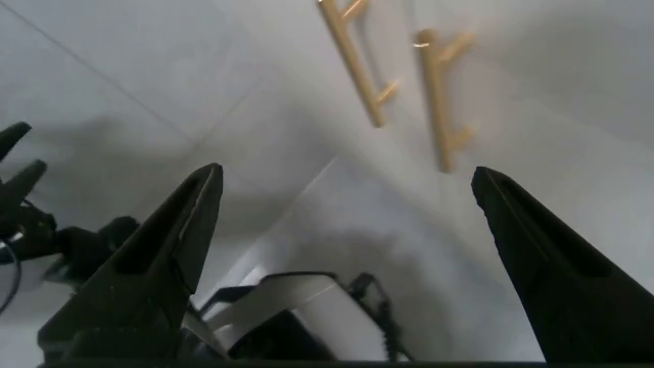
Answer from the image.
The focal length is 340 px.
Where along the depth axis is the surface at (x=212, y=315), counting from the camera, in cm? 77.3
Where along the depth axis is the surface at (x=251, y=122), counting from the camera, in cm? 80.6
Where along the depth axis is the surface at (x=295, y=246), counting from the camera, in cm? 99.8
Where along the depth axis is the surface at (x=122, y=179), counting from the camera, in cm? 70.1
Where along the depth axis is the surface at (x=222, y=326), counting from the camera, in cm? 72.2
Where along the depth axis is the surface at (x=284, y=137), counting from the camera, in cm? 89.4
